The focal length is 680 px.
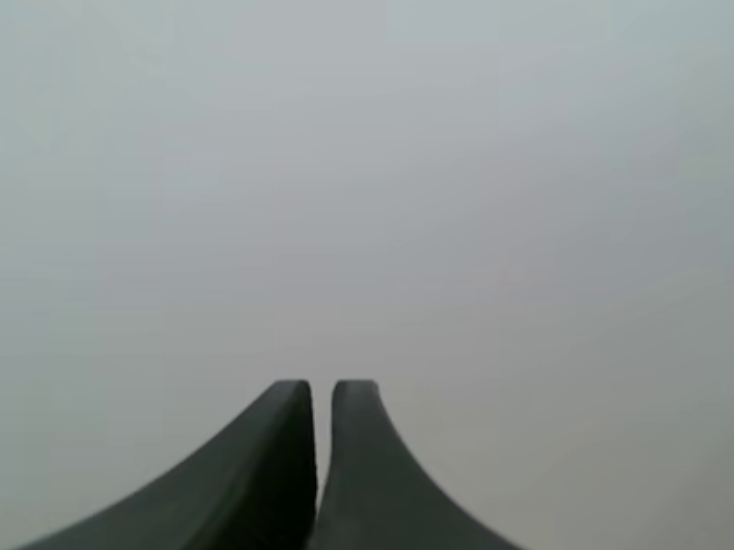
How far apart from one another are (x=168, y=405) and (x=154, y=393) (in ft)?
0.041

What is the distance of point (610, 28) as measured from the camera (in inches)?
16.89

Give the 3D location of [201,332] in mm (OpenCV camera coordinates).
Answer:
(-109, 38, 458)

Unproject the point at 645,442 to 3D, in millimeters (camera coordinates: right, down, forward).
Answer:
(178, 107, 431)

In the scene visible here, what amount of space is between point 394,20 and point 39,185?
268mm

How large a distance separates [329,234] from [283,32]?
0.141 metres

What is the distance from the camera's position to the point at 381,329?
446mm

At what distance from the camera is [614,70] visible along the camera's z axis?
0.429m

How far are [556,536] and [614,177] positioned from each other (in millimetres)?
234

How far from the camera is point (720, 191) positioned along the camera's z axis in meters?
0.423

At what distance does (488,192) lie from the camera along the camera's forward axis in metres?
0.439

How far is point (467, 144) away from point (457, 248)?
0.069m

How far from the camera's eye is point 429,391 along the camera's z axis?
44.3cm

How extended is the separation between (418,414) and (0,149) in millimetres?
340

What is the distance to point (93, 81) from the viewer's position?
1.540ft

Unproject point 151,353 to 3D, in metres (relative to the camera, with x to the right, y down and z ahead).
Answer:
(-0.143, 0.052, 0.462)

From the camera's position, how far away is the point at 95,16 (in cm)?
46.9

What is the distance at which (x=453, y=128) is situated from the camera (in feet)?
1.448
